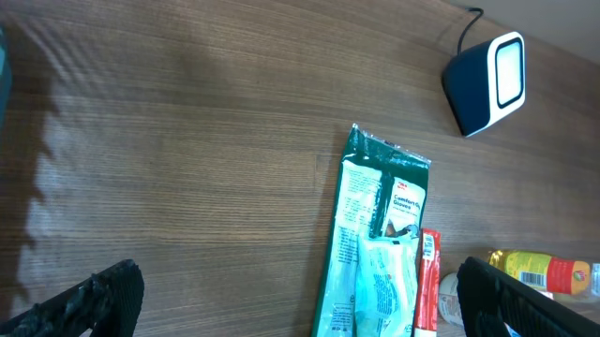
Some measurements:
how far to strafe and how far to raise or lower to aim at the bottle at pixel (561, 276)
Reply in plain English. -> The move is 31.5 cm to the right and 20.5 cm down.
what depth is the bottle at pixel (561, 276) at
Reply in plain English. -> About 36.4 cm.
